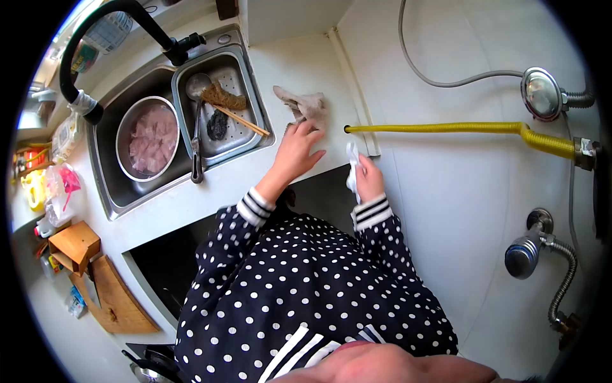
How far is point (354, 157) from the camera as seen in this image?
1.371 feet

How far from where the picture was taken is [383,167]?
1.672ft

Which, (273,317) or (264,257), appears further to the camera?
(264,257)

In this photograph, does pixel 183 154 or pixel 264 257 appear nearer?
pixel 264 257

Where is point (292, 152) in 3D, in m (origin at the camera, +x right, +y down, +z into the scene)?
(-0.032, -0.079, 0.357)

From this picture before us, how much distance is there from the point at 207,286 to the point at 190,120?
45.3cm

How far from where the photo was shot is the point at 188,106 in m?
0.454

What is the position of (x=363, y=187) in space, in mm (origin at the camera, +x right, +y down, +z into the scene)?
(110, -17, 392)

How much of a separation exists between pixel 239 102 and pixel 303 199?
0.919 meters

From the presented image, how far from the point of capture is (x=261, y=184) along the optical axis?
0.349m

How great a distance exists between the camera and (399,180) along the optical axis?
468 millimetres

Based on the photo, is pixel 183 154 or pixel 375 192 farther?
pixel 183 154

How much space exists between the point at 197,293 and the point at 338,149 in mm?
451

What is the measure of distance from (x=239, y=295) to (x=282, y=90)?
0.437 metres

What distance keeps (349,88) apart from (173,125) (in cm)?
58.7

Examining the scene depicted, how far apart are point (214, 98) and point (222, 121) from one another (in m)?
0.081

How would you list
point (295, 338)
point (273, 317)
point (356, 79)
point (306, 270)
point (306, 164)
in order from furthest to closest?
point (356, 79), point (306, 164), point (306, 270), point (273, 317), point (295, 338)

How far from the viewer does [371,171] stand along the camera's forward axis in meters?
0.391

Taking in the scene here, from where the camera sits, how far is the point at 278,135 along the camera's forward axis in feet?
1.533

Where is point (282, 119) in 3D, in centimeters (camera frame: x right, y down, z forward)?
(-6.9, -18.9, 45.8)

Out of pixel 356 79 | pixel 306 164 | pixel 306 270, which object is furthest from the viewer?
pixel 356 79

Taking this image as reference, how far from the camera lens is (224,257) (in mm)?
286

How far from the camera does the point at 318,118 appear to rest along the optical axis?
1.463 feet
